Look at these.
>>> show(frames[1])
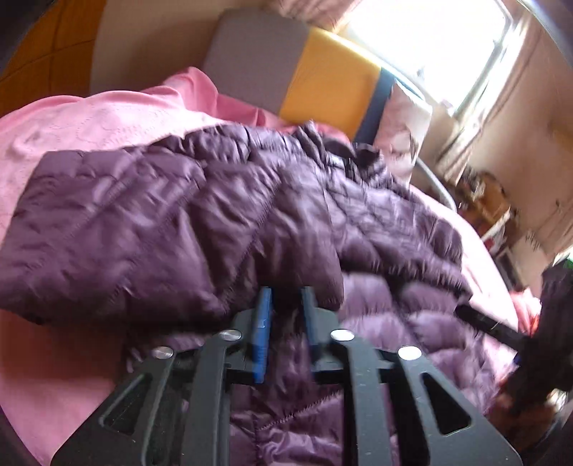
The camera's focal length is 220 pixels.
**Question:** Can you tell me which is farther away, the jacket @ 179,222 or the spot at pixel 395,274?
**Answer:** the spot at pixel 395,274

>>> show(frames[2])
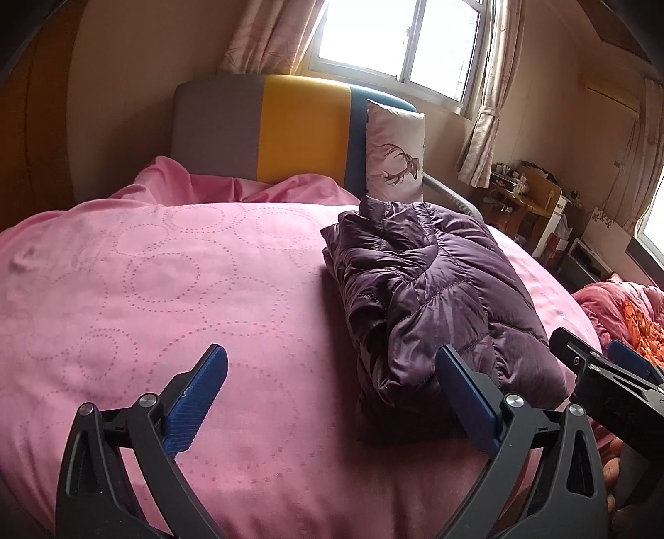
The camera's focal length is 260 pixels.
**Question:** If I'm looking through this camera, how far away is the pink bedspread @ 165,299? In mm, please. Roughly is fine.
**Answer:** about 242 mm

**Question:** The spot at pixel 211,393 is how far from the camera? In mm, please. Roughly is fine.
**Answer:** about 95 mm

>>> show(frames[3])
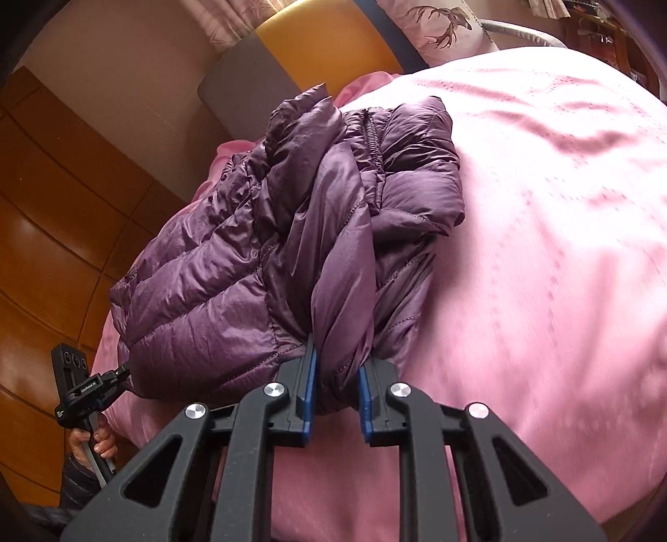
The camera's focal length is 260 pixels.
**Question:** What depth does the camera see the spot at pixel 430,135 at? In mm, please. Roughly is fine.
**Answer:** about 139 mm

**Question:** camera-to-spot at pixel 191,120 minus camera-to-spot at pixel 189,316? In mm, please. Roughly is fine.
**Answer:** about 904 mm

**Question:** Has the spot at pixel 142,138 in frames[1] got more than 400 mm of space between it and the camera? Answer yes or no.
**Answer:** no

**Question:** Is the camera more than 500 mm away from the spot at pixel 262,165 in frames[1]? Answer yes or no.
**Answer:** no

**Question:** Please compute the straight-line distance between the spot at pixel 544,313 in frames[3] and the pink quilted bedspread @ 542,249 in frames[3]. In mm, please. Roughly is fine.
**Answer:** about 42 mm

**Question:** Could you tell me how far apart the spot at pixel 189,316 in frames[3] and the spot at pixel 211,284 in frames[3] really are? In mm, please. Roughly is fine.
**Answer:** about 26 mm

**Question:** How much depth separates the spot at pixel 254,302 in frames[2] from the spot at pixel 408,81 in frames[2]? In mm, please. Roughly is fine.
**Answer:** about 879 mm

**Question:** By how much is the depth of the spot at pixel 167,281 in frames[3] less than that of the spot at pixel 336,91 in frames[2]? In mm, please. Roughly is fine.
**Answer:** 703 mm

